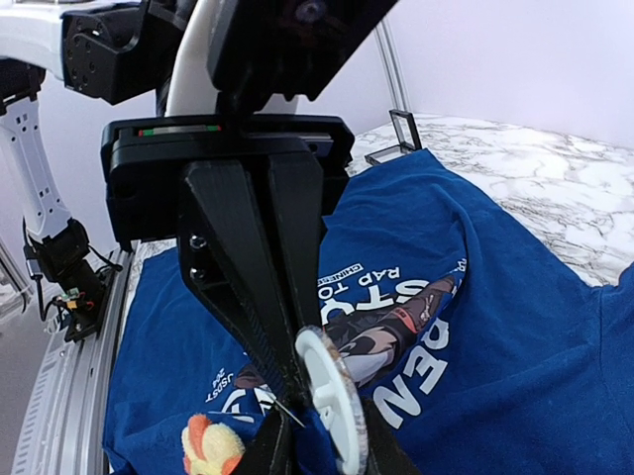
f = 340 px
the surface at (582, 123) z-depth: 40.3 cm
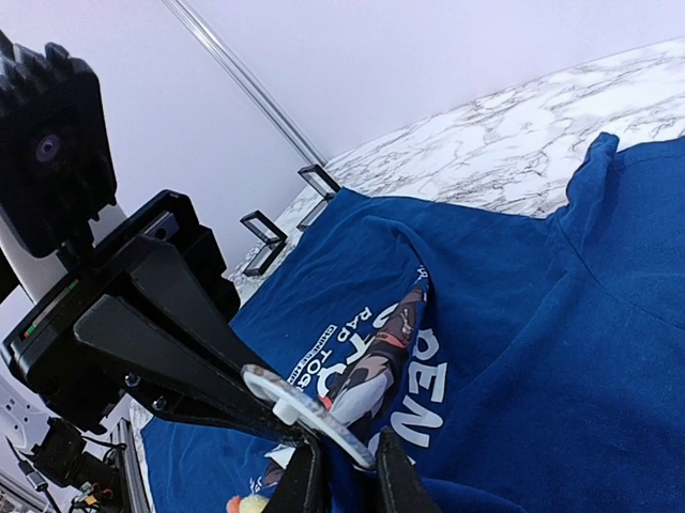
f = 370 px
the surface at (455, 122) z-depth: 50.8 cm
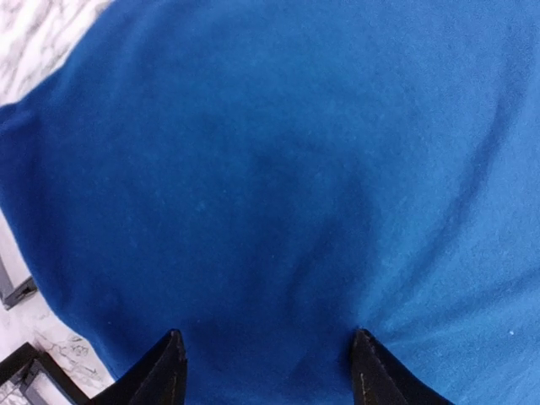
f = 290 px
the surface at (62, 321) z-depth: 11.1 cm
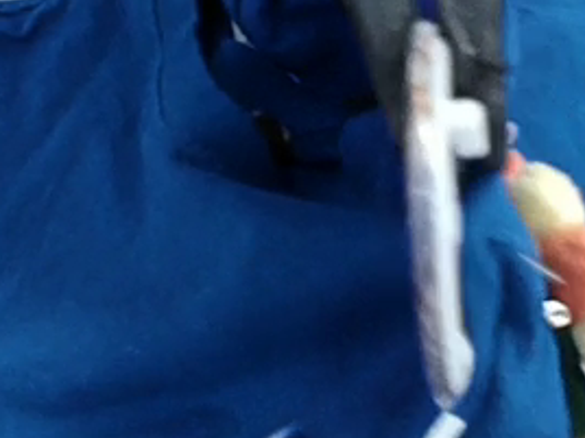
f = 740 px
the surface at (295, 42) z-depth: 19.5 cm
